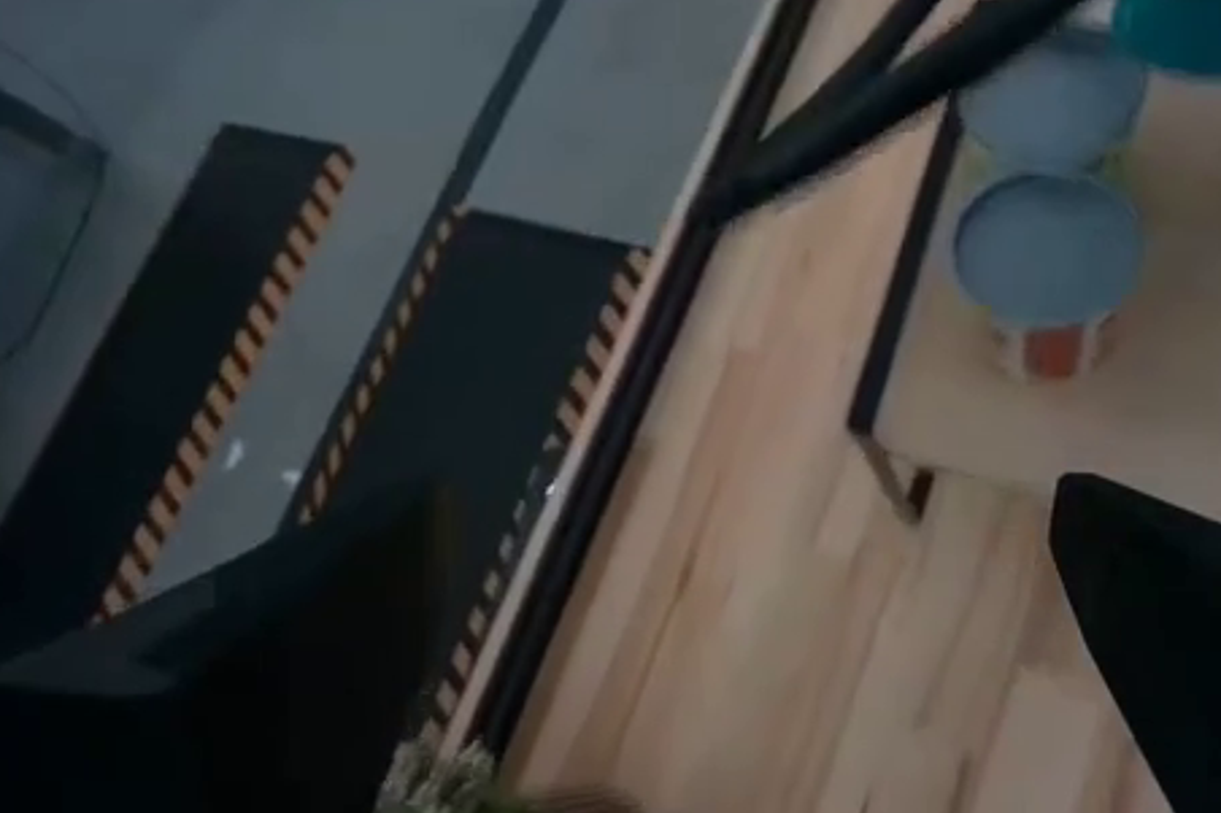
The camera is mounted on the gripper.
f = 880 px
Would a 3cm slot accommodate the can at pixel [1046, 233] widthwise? No.
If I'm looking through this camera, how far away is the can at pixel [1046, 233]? Roughly 30.9cm.
